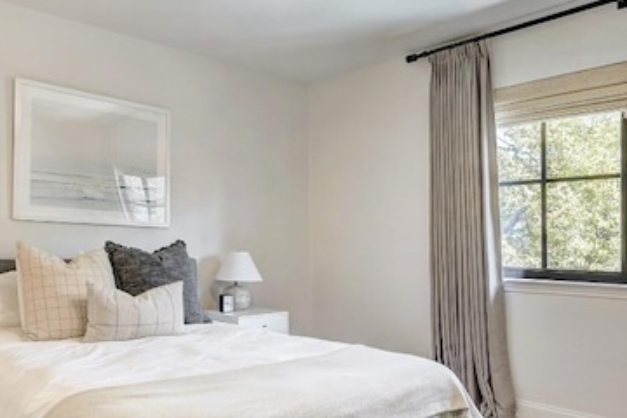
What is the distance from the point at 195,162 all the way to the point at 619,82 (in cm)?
270

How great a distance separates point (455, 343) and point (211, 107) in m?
2.51

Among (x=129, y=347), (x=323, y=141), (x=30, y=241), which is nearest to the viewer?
(x=129, y=347)

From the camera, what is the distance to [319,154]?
15.9 ft

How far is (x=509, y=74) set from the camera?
3749 mm

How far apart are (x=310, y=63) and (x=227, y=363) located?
9.78 ft

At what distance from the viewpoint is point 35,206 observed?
3.06 meters

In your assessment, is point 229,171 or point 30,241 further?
point 229,171

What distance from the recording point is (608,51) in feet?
11.2

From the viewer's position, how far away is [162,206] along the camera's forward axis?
372 cm

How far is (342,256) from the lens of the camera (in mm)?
4596

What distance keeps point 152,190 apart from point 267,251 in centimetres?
124

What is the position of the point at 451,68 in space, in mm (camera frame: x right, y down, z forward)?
(914, -947, 3917)

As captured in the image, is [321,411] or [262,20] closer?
[321,411]

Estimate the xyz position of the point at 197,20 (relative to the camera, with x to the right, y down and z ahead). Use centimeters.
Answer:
(-77, -122, 345)

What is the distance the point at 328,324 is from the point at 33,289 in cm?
276

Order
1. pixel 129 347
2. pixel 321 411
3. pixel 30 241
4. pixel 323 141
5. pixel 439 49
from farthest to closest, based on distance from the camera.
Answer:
pixel 323 141, pixel 439 49, pixel 30 241, pixel 129 347, pixel 321 411

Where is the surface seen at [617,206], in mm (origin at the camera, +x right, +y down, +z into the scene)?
(1743, 2, 3435)

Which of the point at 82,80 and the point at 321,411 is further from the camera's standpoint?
the point at 82,80

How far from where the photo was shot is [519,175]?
3804 mm

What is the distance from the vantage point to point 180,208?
387cm

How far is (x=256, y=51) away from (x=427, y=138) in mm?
1424

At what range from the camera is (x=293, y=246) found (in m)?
4.76
